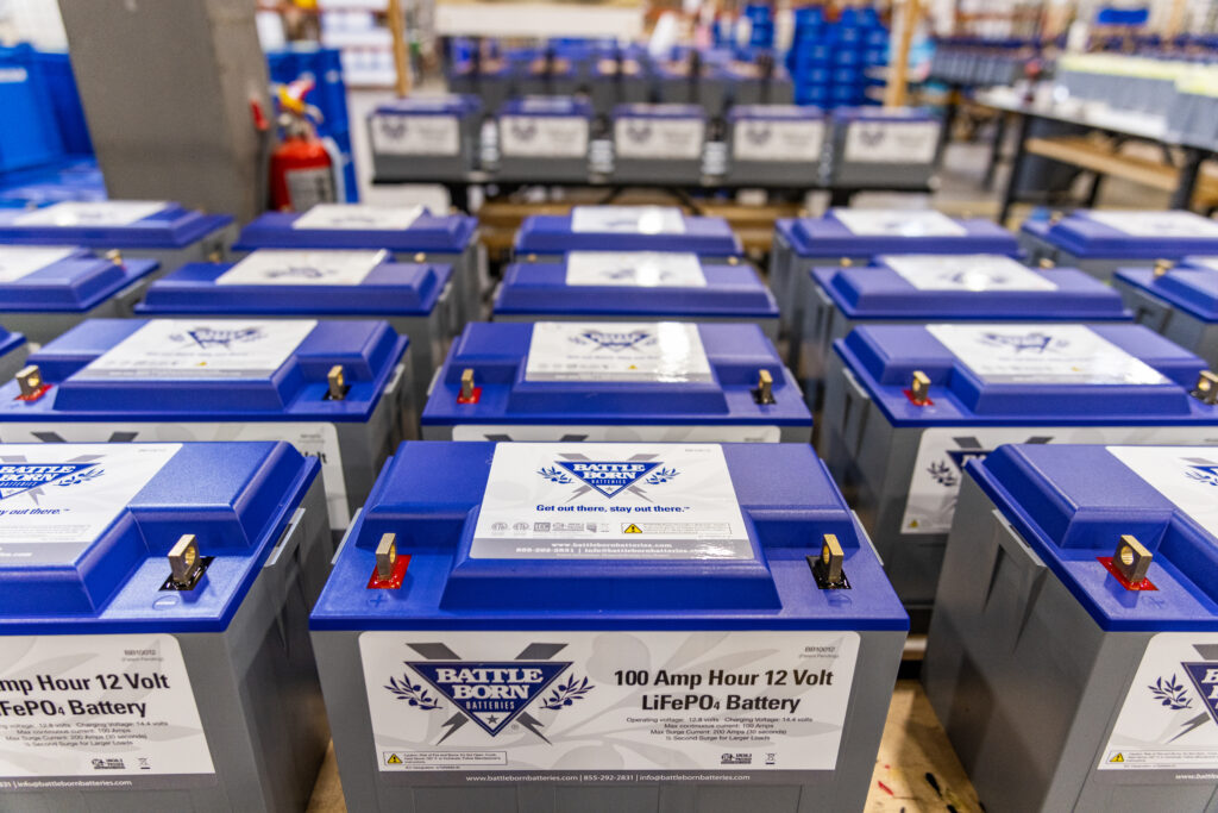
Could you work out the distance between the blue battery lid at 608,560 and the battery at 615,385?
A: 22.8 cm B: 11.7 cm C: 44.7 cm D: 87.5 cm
A: 22.8 cm

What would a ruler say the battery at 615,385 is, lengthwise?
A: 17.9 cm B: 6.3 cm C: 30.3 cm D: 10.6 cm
C: 30.3 cm

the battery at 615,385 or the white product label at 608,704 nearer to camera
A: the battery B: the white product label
B: the white product label

